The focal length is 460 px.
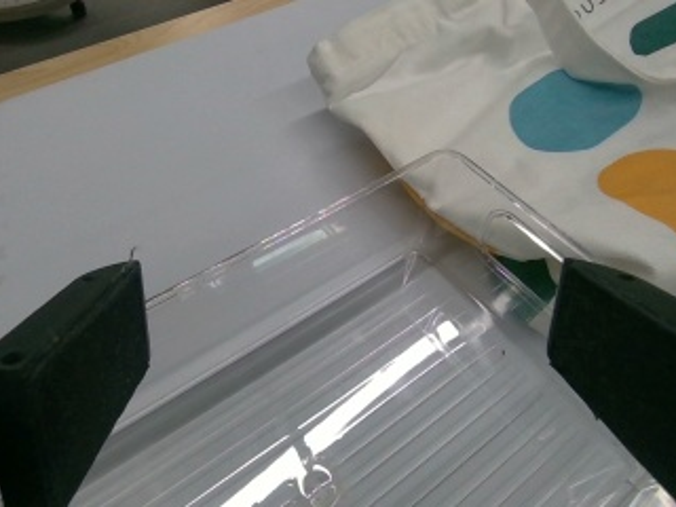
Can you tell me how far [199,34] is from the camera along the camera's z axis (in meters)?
0.417

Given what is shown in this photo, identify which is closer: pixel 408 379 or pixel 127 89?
pixel 408 379

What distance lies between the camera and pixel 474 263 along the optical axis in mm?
275

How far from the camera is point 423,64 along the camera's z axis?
304mm

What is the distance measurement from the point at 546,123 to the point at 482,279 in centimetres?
9.6

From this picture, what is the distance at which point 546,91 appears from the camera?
286 mm

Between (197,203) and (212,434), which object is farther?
(197,203)

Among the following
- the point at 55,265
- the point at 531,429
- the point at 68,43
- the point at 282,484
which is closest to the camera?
the point at 282,484

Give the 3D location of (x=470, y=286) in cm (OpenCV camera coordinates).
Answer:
(7.4, 1.8, 26.5)

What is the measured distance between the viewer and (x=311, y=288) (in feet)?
0.848

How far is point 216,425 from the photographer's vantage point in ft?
0.688

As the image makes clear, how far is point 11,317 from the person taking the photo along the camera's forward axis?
9.27 inches

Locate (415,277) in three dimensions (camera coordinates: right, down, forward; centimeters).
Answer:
(4.3, 1.4, 26.7)

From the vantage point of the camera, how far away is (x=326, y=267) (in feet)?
0.879

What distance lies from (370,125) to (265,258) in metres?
0.102

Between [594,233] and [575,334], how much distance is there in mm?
145

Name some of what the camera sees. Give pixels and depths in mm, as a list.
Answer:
- tray [398,389]: 226 mm
- bag [505,96]: 290 mm

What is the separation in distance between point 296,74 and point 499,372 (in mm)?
283
